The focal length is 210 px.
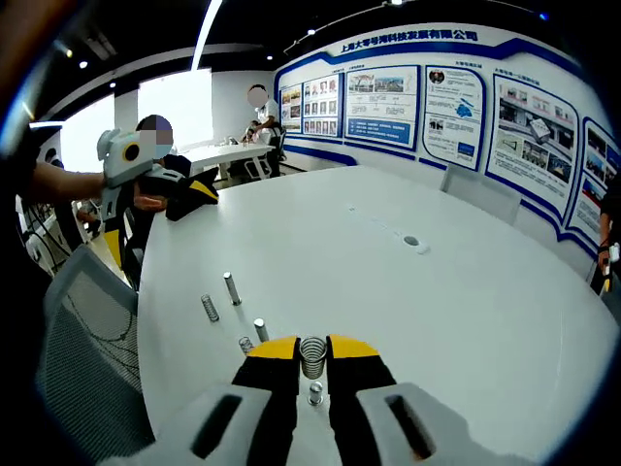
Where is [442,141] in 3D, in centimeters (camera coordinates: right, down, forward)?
(130.3, -100.6, 159.7)

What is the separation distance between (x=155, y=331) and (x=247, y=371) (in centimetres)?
29.3

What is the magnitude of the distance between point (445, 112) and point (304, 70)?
2760 millimetres

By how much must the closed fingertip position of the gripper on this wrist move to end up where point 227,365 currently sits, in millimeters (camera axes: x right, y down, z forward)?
(-113, 95, 81)

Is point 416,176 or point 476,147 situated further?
point 416,176

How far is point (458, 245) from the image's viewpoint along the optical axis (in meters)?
0.445

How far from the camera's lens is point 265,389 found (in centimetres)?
5.6

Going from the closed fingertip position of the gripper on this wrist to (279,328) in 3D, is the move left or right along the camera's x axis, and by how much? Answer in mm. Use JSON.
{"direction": "left", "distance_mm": 51}

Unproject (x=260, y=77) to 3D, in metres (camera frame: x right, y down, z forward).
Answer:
(-1.238, -3.768, 3.496)

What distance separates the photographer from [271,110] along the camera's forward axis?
7.650 ft

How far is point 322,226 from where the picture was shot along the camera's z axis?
510 millimetres

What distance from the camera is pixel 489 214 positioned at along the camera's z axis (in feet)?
2.175

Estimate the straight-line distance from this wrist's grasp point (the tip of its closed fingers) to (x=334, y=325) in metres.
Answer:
0.155

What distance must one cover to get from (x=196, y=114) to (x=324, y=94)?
8.803 feet

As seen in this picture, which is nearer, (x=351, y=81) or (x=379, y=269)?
(x=379, y=269)

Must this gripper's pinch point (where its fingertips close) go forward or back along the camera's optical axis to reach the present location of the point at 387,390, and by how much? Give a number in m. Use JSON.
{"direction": "back", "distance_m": 0.075}

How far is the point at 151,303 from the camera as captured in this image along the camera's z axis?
274 mm

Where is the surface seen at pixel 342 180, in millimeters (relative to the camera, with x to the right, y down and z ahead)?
(124, -270, 882)

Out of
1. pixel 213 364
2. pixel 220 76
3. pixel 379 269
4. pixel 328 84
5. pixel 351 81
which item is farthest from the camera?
pixel 220 76

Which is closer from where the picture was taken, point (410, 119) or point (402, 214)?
point (402, 214)

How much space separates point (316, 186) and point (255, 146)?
196.7cm

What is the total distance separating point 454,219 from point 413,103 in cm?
188.5

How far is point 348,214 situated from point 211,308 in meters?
0.435

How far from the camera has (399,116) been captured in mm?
1897

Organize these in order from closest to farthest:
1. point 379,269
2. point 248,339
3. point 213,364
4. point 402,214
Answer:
point 213,364
point 248,339
point 379,269
point 402,214

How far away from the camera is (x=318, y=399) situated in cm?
16.7

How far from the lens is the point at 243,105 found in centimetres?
363.9
